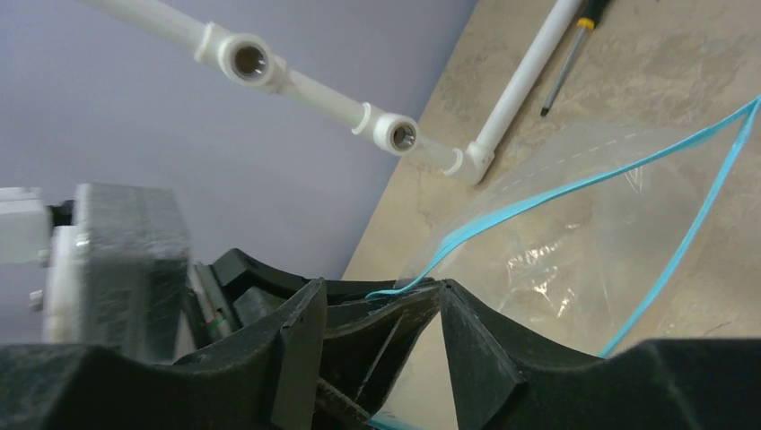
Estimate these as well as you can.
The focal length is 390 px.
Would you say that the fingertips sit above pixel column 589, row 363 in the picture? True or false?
True.
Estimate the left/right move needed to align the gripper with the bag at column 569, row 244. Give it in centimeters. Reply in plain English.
Measured sideways from the fingers, the position of the bag at column 569, row 244 is 17.0 centimeters to the right.
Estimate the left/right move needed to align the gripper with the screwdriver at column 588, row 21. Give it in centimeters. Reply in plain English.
Measured sideways from the fingers, the position of the screwdriver at column 588, row 21 is 21.1 centimeters to the right.
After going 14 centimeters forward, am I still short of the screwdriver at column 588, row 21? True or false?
True.
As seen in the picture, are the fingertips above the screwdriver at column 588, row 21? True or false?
False.
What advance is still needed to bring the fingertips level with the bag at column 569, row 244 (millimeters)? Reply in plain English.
The bag at column 569, row 244 lies ahead of the gripper tips, along the gripper axis, by 148 millimeters.
